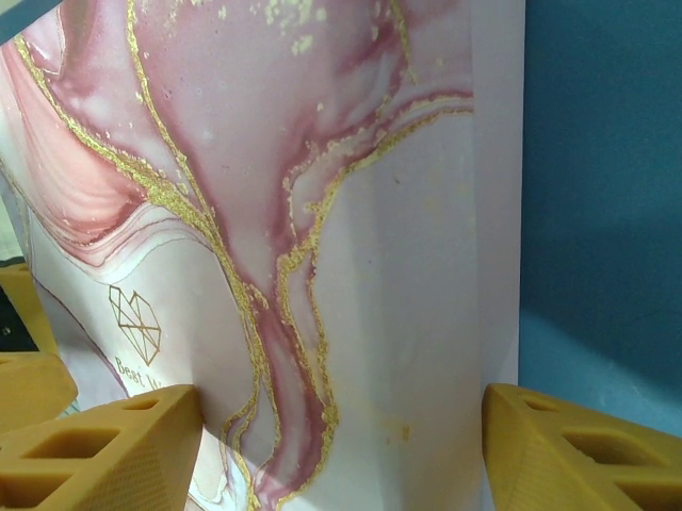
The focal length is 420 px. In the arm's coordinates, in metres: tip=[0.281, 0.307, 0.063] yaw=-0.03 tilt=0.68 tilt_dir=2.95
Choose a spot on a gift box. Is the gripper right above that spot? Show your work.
Gift box: at (320, 213)
Spot straight below the gripper: (341, 404)
Offset right in the picture: about 0.014 m (measured parallel to the ground, though from here the point appears left of the landing spot)
Offset up in the picture: about 0.051 m
Picture right, in the arm's axes = (cos(yaw), sin(yaw)) = (cos(-0.03), sin(-0.03)) = (1.000, -0.030)
Picture up, in the arm's axes = (-sin(yaw), cos(yaw)) = (0.030, 1.000)
Move = offset right * picture right + offset up * picture up = 0.014 * (1.000, -0.030) + 0.051 * (0.030, 1.000) = (0.016, 0.051) m
New position = tip + move = (0.281, 0.307) + (0.016, 0.051) = (0.297, 0.358) m
Distance to move = sqrt(0.016^2 + 0.051^2) = 0.053 m
Lined up (within 0.02 m)? 0.053 >= 0.02, so no
